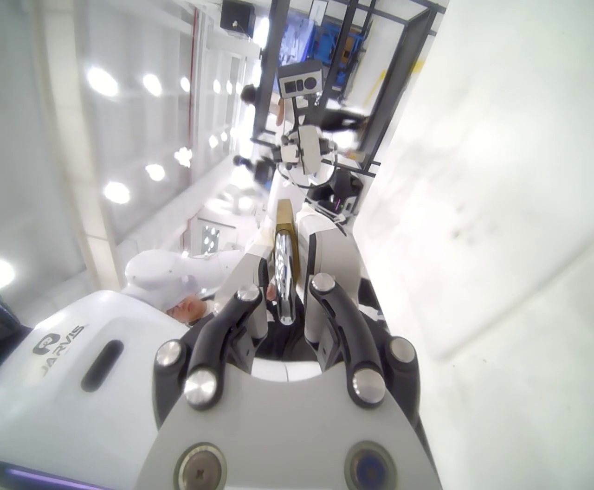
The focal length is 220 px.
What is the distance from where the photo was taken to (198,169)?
560.0 cm

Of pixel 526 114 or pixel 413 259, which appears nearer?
pixel 526 114

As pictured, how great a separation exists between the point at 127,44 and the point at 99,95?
0.93m

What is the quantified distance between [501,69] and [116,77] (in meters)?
4.80

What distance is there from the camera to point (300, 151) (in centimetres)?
28.6

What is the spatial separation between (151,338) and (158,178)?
210.67 inches

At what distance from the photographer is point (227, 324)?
7.4 centimetres

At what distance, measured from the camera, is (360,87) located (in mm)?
3787

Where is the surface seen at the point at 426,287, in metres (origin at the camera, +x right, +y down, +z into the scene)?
(0.185, 0.072, 0.304)

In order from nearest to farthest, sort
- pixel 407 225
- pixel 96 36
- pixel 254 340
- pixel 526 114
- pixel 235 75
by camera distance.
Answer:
pixel 254 340
pixel 526 114
pixel 407 225
pixel 96 36
pixel 235 75

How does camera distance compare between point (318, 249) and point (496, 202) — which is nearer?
point (318, 249)

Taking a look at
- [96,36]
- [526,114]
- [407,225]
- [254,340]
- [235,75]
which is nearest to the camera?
[254,340]

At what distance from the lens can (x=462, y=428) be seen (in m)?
0.20

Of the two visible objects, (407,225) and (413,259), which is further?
(407,225)

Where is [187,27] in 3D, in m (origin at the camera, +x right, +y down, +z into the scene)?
(-2.007, -3.984, 3.998)

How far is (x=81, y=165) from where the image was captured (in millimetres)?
3060

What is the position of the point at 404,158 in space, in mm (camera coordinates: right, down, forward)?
(233, -161, 459)

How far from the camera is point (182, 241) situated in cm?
551.5

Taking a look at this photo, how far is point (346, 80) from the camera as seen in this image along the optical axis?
3937 mm

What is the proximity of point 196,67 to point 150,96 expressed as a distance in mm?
1251

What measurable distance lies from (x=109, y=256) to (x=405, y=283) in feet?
16.84

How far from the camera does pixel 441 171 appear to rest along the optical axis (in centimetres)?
33.1

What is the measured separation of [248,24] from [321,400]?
217.92 inches
